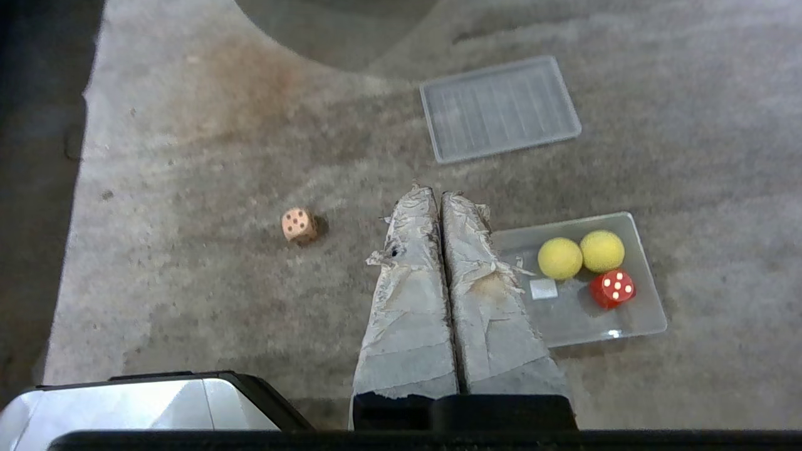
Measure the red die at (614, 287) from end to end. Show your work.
Actual size ≈ 6.0 cm
Edges: (594, 299), (630, 278)
Size in pixels = √((630 - 594)² + (299 - 278)²) = 42 px
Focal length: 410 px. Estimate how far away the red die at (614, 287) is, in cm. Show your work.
Distance from the camera = focal length · actual size / size in pixels = 410 · 6.0 / 42 = 58.6 cm
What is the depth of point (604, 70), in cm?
77.9
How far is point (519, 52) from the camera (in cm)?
81.1
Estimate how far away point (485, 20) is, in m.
0.846
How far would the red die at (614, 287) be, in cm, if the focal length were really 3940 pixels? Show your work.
Distance from the camera = focal length · actual size / size in pixels = 3940 · 6.0 / 42 = 562.9 cm
